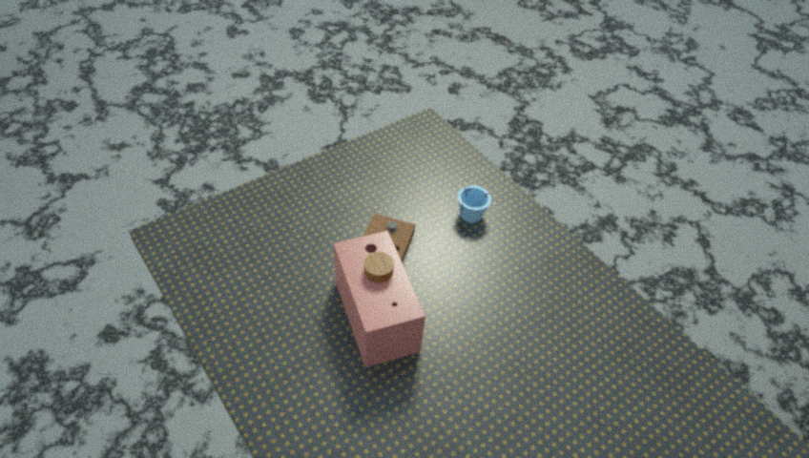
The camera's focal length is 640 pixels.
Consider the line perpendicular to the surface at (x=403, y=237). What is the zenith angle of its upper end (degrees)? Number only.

1

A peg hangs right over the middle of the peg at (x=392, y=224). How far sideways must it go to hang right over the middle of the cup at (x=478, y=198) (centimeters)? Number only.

12

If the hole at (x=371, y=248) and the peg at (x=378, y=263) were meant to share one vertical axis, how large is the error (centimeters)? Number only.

4

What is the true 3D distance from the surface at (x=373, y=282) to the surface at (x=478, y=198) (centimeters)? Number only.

25

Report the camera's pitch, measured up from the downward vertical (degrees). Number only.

41

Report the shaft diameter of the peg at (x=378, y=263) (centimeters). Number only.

3

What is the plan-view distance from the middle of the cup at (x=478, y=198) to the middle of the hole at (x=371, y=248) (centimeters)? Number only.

19

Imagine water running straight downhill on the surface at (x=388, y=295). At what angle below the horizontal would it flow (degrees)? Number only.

0

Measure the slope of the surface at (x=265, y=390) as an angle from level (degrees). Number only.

0

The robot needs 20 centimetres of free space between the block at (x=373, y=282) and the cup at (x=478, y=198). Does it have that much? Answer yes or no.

no

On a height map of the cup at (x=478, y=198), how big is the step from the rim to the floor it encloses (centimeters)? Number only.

3

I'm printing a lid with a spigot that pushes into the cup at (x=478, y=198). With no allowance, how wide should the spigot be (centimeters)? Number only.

4

